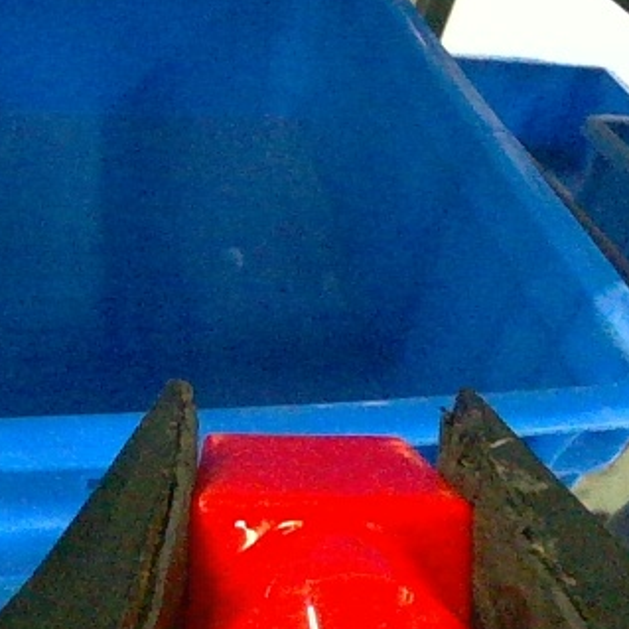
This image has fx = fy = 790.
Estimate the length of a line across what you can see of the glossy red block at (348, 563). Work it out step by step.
Actual size ≈ 2.9 cm
Edge pixels: (190, 563), (470, 563)
Apparent size = 470 − 190 = 280 px
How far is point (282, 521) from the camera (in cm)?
8.1
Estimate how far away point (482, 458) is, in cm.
8.3
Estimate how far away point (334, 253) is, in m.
0.527
